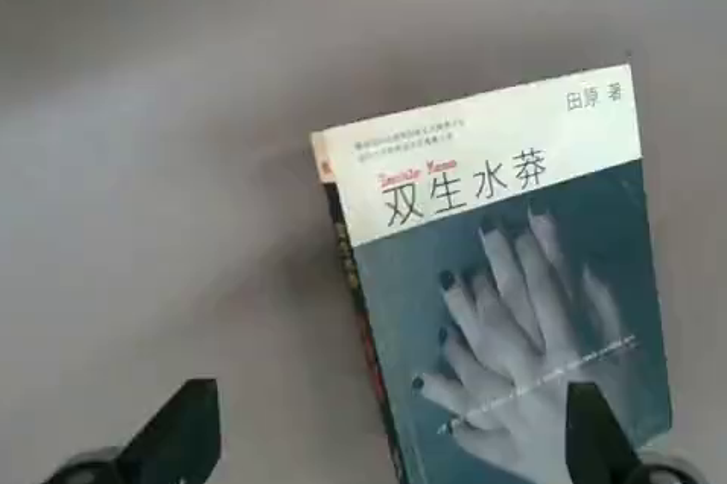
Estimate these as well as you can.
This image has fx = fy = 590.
Query: How far from the camera would you say the book at (495, 312) is in cm? Number only.
Result: 28.4
Query: How far must the arm move sideways so the gripper is aligned with the book at (495, 312) in cm?
Result: right 3.9
